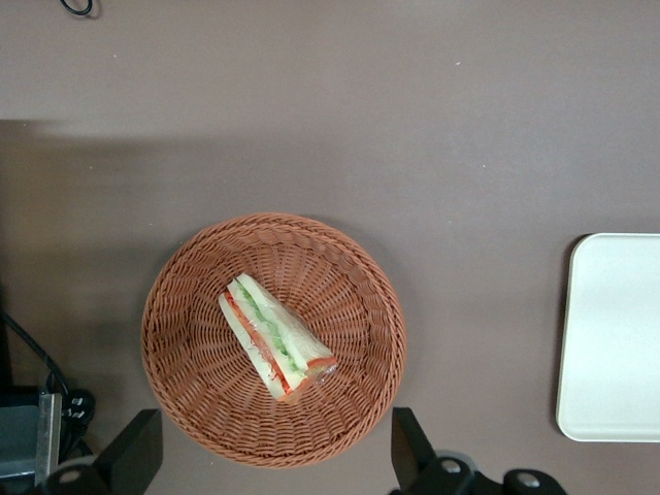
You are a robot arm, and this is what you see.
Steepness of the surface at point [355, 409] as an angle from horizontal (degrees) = 39
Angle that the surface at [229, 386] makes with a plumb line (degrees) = 85
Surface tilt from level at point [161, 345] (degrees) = 66
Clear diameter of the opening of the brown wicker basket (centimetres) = 27.0
